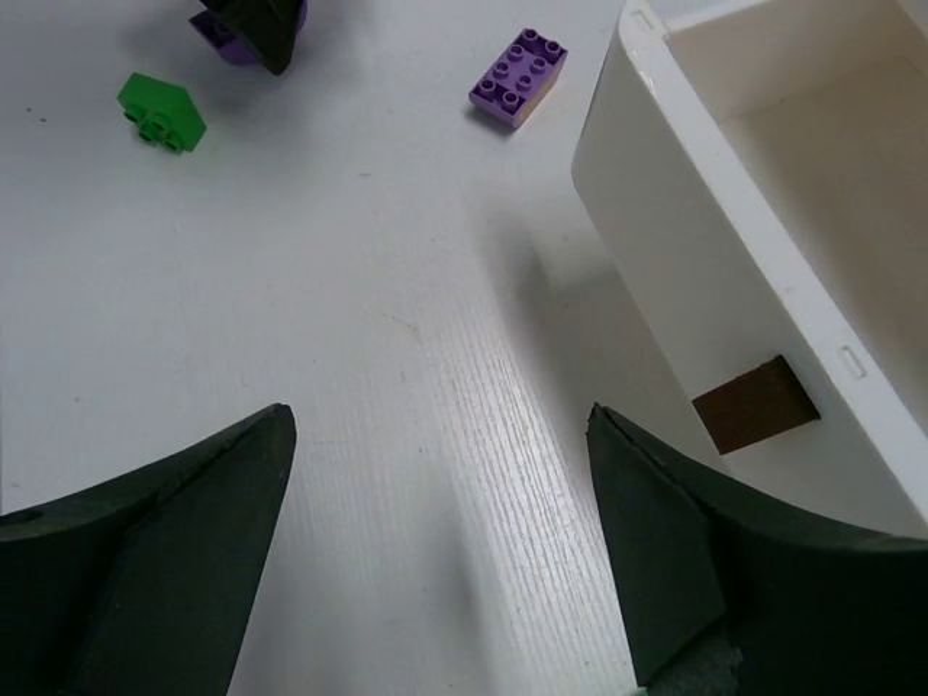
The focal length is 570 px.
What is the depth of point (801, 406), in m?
0.156
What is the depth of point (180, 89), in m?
0.306
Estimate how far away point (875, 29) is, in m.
0.212
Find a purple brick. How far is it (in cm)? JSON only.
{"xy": [518, 77], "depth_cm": 33.1}
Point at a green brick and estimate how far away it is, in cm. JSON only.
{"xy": [161, 112], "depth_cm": 30.2}
